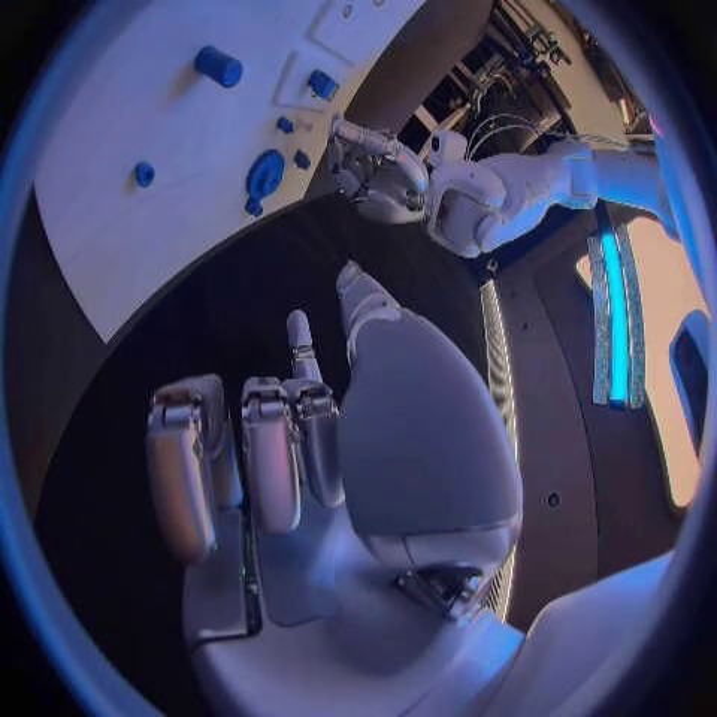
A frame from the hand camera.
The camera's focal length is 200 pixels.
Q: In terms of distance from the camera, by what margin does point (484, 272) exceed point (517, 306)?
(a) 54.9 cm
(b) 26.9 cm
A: a
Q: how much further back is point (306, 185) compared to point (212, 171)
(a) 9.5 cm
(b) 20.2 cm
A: b
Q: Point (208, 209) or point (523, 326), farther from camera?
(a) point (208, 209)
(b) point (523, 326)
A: b
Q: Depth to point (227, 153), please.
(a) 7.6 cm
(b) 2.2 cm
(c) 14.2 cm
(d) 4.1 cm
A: c
